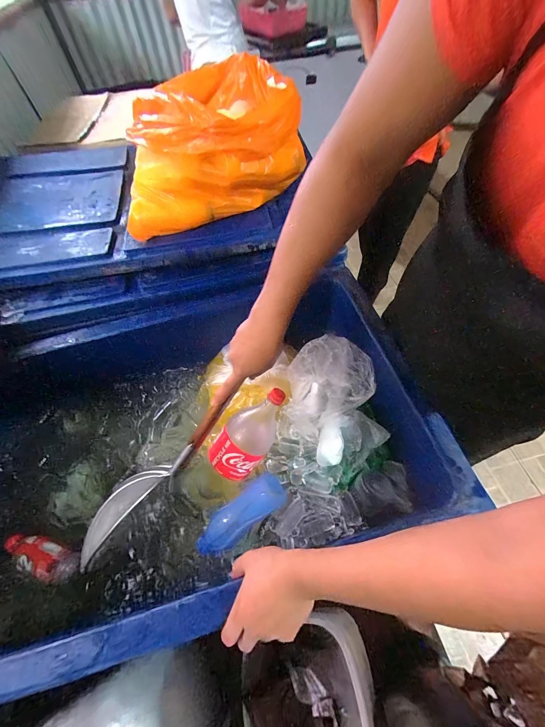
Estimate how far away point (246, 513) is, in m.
0.55
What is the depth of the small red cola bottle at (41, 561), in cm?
56.1
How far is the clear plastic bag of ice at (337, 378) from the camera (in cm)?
65.2
